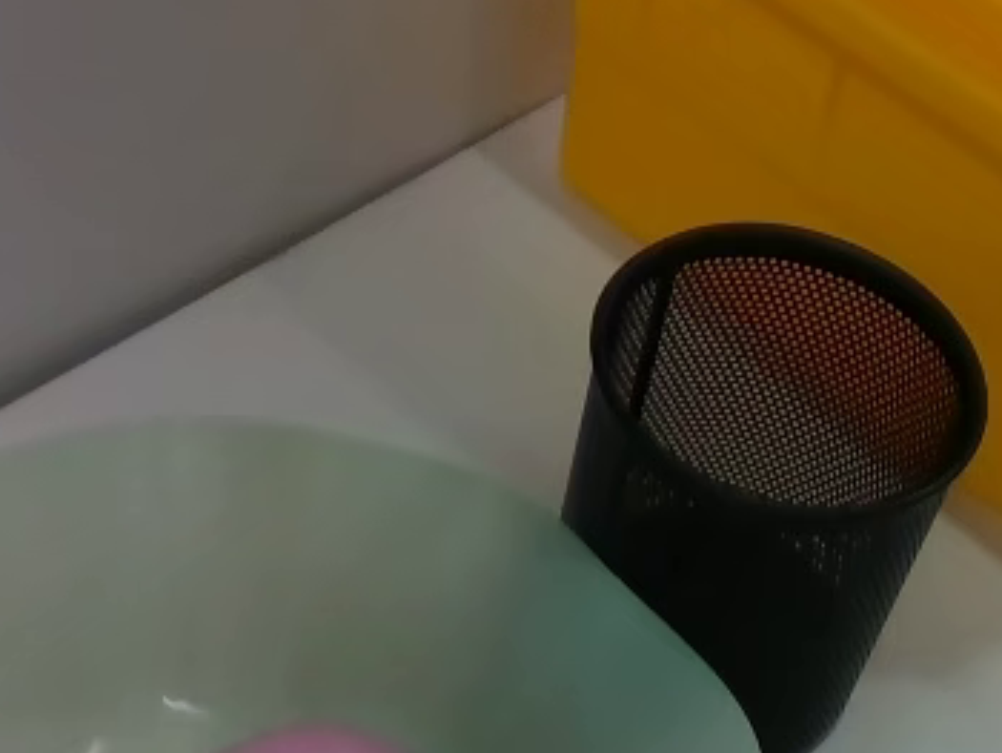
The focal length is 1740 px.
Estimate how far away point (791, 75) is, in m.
0.44
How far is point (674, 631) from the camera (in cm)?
37.0
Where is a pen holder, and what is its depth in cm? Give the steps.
Position in the image: (785, 407)
Edge pixels: (664, 616), (853, 247)
Size in the image = √((853 − 664)² + (616 − 247)²) = 415 px
Real size ≈ 9.2 cm
Distance from the camera = focal length × real size ÷ size in the image = 1740 × 9.2 ÷ 415 = 38.6 cm
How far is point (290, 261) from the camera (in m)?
0.50
